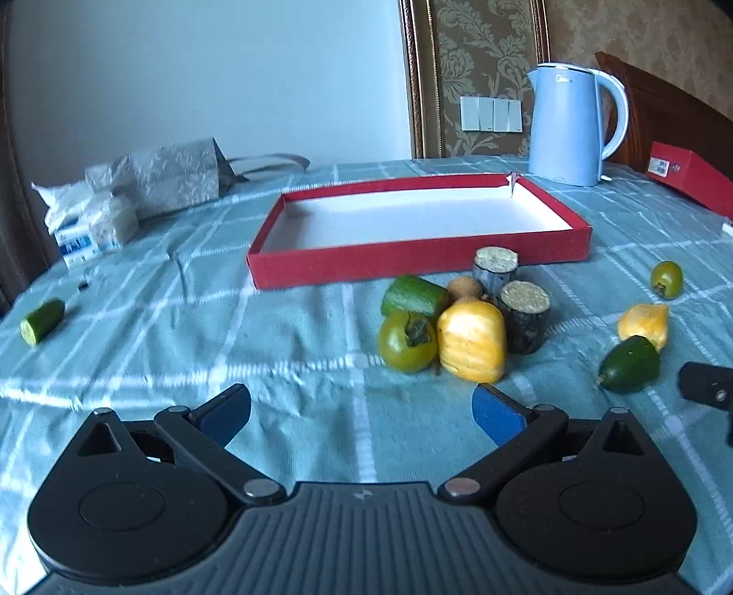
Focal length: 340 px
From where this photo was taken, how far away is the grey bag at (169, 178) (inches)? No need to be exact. 20
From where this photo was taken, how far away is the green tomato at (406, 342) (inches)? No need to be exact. 7
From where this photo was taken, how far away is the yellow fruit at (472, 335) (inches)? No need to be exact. 7
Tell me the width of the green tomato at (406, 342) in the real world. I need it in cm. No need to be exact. 3
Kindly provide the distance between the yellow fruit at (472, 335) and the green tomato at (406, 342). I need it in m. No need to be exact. 0.04
